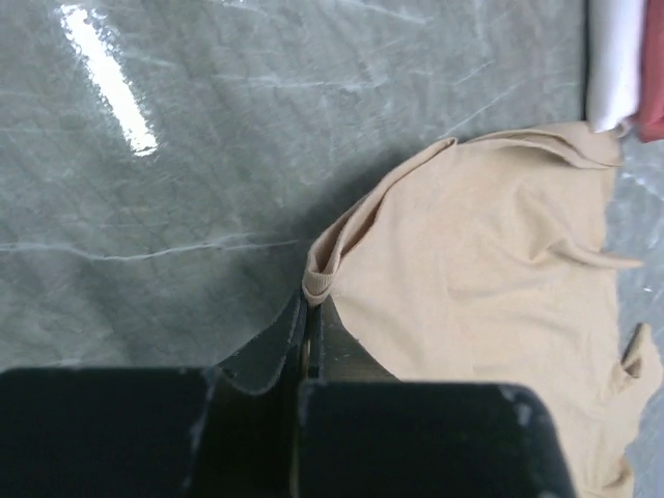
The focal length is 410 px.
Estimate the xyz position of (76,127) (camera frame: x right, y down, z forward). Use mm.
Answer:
(-84, -41, 132)

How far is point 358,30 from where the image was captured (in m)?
0.18

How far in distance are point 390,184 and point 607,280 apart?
0.907ft

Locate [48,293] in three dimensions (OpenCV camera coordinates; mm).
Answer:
(-97, 14, 137)

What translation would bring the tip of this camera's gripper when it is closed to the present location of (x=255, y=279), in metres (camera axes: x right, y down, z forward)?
(-0.028, -0.005, 0.033)

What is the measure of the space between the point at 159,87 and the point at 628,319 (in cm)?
55.4

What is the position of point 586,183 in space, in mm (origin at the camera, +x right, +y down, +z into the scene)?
(197, -53, 309)

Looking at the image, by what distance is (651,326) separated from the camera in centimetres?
54.0

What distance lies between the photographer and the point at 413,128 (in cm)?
21.8

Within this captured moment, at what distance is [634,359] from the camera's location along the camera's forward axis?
487 mm

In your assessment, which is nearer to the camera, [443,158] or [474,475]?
[474,475]

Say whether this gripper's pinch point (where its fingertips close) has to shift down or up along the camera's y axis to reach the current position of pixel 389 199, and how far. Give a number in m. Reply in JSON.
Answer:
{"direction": "up", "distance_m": 0.042}

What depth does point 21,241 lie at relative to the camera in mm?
130

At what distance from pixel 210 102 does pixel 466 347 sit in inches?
7.81

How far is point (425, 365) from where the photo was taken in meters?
0.23

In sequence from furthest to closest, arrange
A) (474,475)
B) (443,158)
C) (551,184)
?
(551,184), (443,158), (474,475)

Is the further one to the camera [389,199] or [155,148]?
[389,199]

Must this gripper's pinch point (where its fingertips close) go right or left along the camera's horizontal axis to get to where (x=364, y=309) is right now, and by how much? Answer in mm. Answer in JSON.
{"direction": "right", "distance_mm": 22}

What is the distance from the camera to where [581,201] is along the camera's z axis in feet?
0.98

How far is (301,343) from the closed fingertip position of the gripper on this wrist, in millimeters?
51

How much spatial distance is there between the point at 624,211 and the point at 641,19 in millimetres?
191

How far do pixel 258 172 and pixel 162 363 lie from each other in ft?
0.29

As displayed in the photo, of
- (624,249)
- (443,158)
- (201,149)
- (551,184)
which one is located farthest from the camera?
(624,249)

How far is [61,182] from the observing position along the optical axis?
133 millimetres

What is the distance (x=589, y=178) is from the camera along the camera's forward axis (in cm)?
31.3

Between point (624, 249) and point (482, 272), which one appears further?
point (624, 249)

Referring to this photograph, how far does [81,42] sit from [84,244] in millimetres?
66
